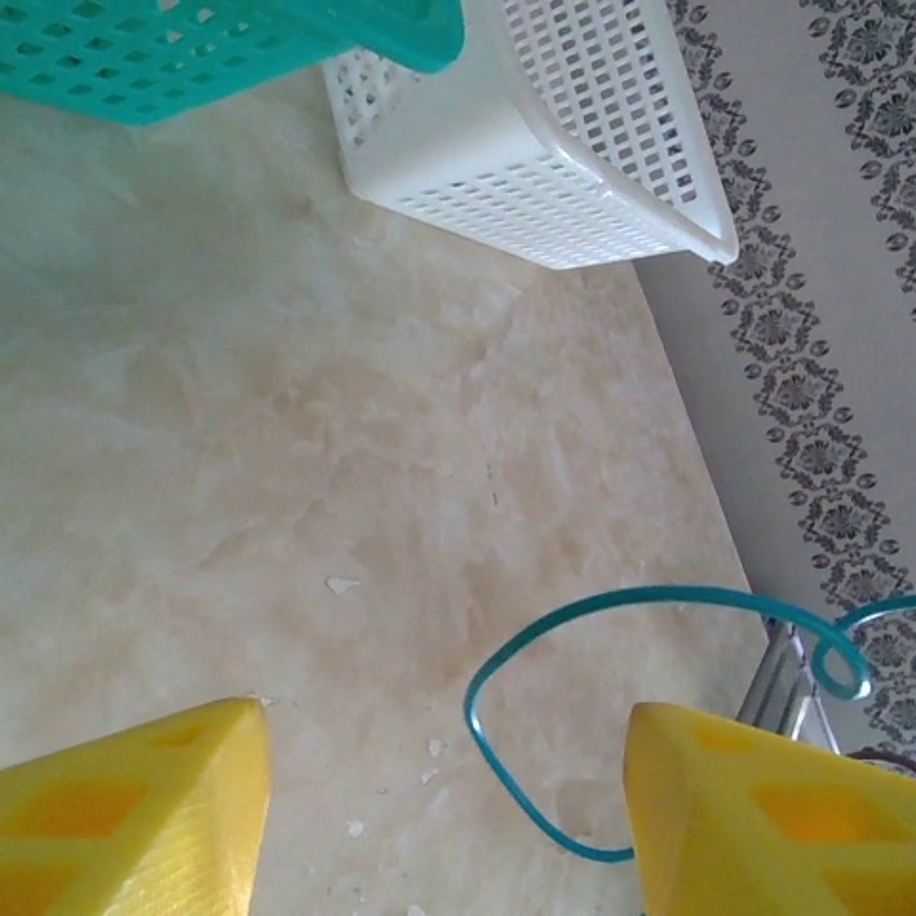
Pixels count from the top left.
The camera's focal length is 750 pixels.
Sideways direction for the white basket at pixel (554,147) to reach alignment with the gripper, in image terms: left.
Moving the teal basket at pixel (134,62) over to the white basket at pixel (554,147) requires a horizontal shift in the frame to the right.
